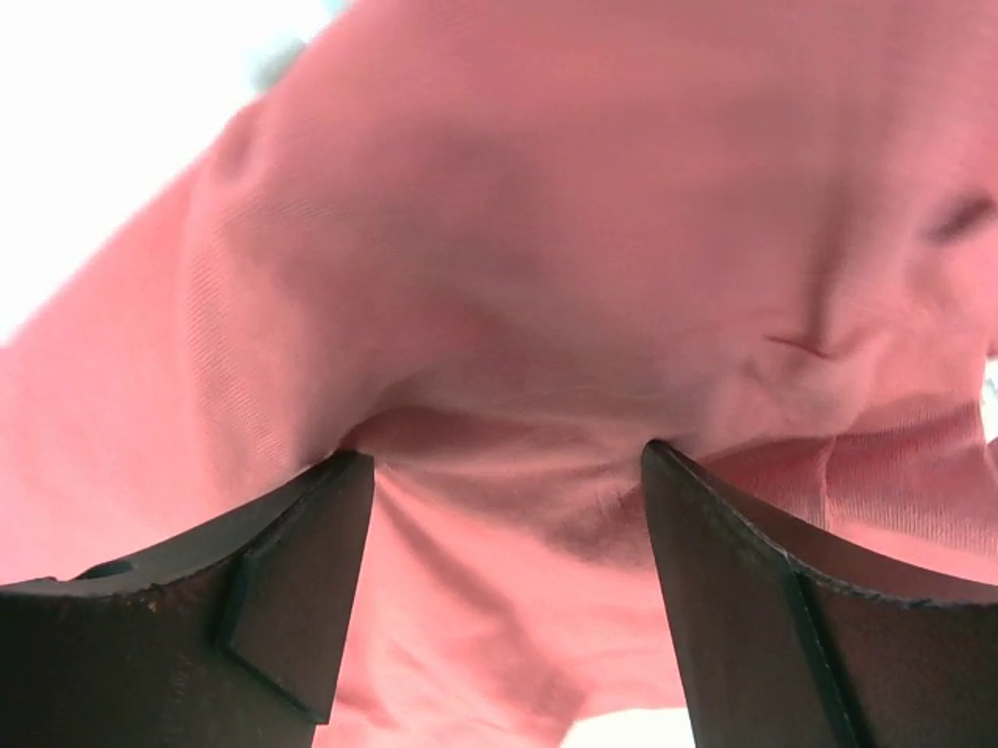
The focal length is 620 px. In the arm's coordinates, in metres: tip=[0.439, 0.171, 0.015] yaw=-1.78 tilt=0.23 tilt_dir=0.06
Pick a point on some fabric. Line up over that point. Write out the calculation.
Fabric: pixel (510, 242)
Spot straight below the gripper: (505, 457)
Gap right in the picture: about 0.002 m
Gap up in the picture: about 0.059 m
Picture right, in the arm's axes = (cos(yaw), sin(yaw)) = (cos(-1.78), sin(-1.78)) = (-0.208, -0.978)
Picture up, in the arm's axes = (-sin(yaw), cos(yaw)) = (0.978, -0.208)
Move = gap right * picture right + gap up * picture up = 0.002 * (-0.208, -0.978) + 0.059 * (0.978, -0.208) = (0.057, -0.014) m
Target = tip + move = (0.439, 0.171) + (0.057, -0.014) = (0.496, 0.157) m
Length of the move = sqrt(0.057^2 + (-0.014)^2) = 0.059 m
Lined up before the move (within 0.02 m)? 0.059 >= 0.02, so no
